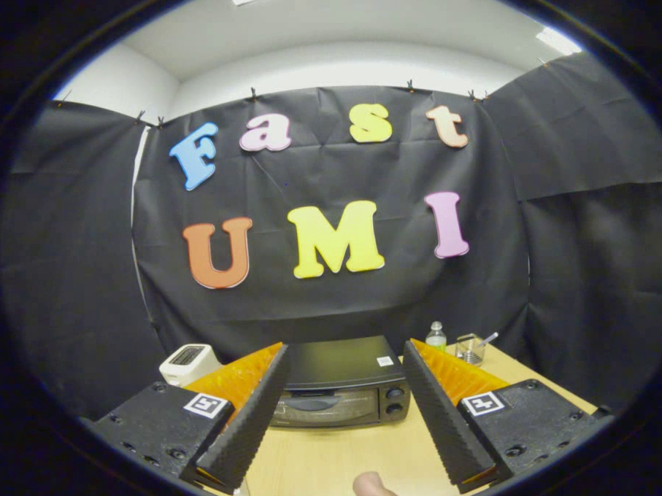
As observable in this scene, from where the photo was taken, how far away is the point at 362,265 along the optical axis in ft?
2.92

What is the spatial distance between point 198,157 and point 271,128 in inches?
15.01

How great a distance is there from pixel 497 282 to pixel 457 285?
215 millimetres

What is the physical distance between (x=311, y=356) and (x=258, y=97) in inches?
52.53

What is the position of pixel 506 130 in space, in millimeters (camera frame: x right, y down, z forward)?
(866, -705, 816)

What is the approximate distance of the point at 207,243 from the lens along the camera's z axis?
0.90 meters

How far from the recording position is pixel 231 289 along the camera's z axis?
87.6cm

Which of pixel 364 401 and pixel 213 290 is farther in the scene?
pixel 213 290

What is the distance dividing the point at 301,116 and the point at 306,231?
64.6cm

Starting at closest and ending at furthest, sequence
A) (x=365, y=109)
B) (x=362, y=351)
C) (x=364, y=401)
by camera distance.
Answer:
(x=364, y=401), (x=362, y=351), (x=365, y=109)

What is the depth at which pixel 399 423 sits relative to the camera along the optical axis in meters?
0.39

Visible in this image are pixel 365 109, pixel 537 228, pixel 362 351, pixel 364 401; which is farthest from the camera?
pixel 365 109

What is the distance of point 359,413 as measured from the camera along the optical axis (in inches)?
14.43

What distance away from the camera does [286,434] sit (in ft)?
1.28

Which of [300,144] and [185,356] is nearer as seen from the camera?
[185,356]

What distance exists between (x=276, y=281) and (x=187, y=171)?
0.74 metres

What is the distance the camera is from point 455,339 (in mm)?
845

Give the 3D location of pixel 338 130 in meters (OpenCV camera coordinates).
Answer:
(0.023, -0.606, 0.957)

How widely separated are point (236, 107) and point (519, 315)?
1.85m

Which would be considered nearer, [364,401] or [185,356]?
[364,401]

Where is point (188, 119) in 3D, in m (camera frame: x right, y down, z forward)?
(-0.788, -0.809, 0.942)

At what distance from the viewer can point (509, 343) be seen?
2.729ft

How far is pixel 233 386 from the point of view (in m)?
0.09
